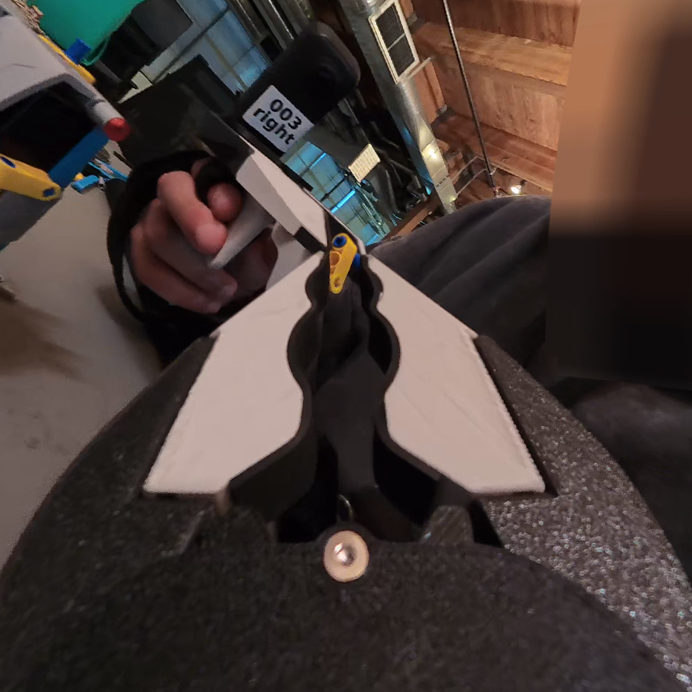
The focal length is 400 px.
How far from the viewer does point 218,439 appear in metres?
0.074

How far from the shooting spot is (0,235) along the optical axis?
139 millimetres

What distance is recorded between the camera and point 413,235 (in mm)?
426

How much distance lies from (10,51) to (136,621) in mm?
148

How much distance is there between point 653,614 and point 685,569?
8.88 inches

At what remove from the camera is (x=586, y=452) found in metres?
0.071

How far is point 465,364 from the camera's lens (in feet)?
0.290

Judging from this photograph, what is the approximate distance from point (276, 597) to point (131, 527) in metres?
0.025

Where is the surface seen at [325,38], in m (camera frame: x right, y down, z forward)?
(-0.012, -0.184, 0.218)

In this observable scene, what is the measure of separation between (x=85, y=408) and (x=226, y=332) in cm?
13.9

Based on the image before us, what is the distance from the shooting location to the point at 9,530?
135mm

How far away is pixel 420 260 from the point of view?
41.0cm

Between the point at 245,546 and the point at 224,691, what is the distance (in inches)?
0.61

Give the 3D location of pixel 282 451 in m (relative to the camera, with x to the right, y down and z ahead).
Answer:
(-0.011, 0.017, 0.071)

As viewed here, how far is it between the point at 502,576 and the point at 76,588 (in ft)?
0.178

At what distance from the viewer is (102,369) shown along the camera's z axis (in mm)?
225

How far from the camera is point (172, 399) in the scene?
81mm

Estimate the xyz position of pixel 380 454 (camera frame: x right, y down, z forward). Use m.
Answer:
(0.007, 0.019, 0.078)
